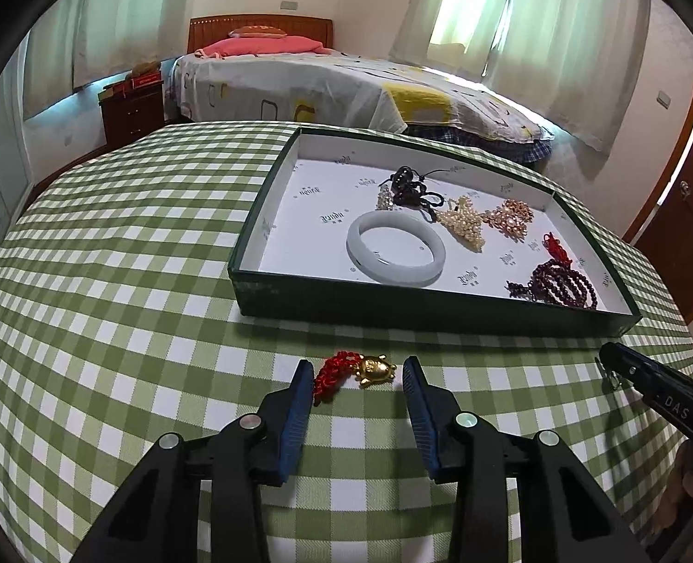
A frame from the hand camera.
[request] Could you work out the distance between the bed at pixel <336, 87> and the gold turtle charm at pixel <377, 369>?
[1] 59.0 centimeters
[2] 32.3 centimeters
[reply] 1
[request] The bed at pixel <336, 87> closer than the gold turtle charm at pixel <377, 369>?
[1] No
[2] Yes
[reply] 1
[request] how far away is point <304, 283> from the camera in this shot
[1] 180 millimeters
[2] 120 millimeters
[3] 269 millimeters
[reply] 2
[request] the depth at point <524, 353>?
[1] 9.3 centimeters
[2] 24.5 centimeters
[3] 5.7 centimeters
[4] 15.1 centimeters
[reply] 4
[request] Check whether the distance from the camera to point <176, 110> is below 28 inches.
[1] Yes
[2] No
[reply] 2
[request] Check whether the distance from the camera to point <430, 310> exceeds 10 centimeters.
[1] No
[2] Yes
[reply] 2
